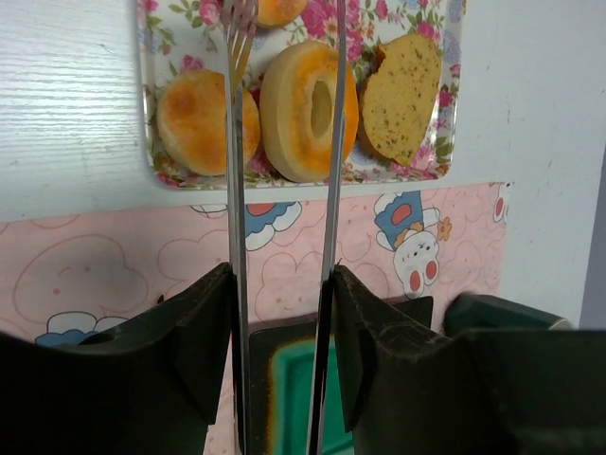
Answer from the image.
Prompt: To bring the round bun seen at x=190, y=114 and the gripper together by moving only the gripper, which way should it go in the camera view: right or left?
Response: Left.

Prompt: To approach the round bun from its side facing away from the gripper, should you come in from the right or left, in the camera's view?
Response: Left.

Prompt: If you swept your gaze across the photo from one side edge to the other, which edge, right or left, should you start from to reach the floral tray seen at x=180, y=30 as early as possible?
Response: Left.

